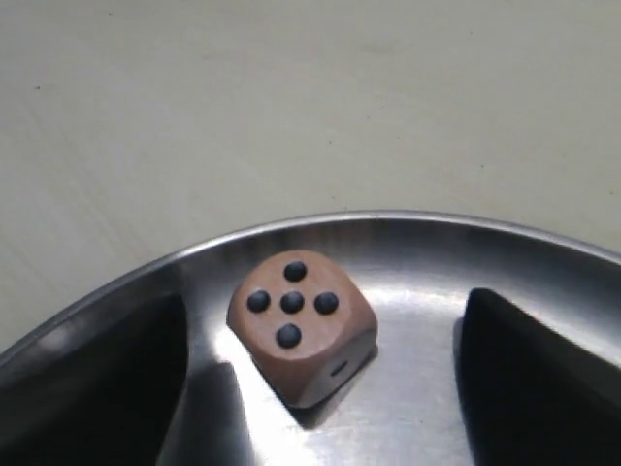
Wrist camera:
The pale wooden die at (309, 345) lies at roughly 10.5 cm from the camera.
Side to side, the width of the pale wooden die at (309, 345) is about 2.9 cm.
